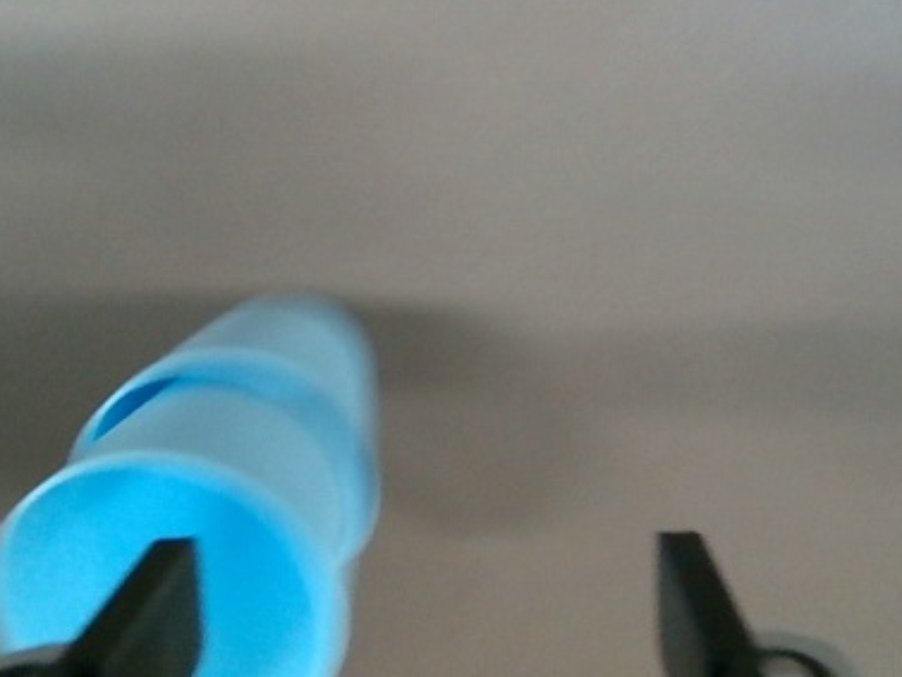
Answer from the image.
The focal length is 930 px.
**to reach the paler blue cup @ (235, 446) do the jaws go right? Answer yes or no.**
No.

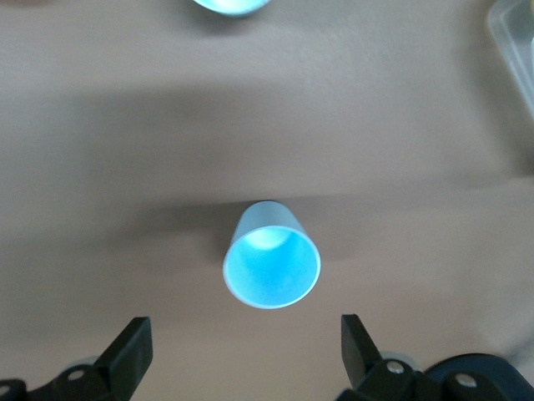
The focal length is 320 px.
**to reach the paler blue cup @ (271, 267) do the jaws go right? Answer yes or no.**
Yes.

